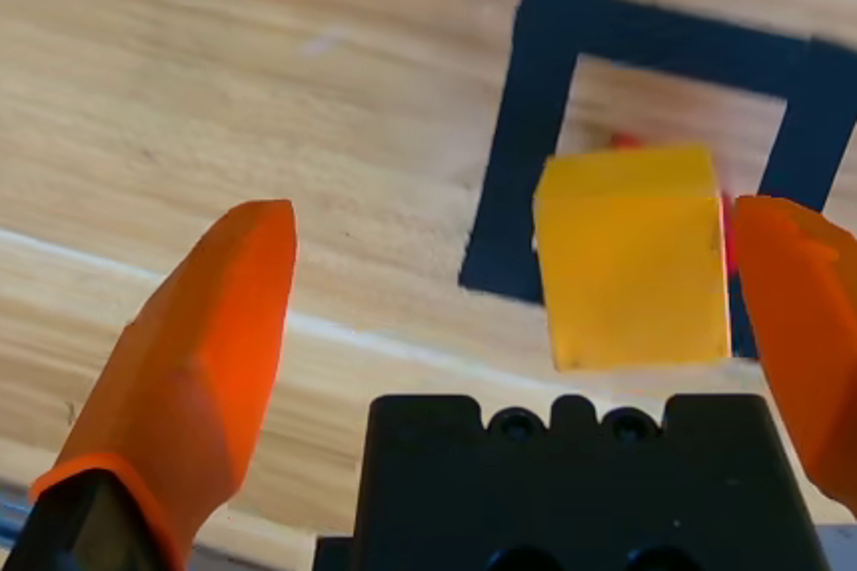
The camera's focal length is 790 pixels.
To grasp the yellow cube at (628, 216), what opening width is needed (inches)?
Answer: 1.5 in.
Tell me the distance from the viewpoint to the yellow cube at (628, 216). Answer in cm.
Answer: 16.1 cm.
